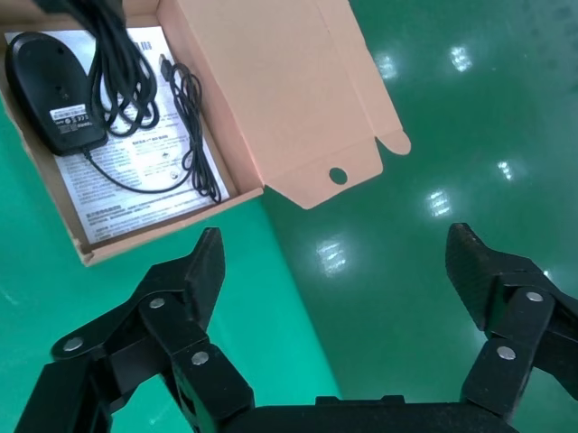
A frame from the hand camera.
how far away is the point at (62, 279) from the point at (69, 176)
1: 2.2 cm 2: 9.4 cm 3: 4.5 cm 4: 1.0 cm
2
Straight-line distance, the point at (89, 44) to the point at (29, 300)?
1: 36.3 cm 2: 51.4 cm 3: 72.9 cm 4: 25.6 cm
4
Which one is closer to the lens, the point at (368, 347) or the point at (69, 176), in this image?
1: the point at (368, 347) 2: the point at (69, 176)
2
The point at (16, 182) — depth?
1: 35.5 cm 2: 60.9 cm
1
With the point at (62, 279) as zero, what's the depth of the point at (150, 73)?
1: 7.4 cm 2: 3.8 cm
1
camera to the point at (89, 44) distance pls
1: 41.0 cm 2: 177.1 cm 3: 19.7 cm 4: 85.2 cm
1
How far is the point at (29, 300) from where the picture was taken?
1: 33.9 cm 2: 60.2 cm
1
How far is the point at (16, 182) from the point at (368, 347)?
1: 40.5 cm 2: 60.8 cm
1
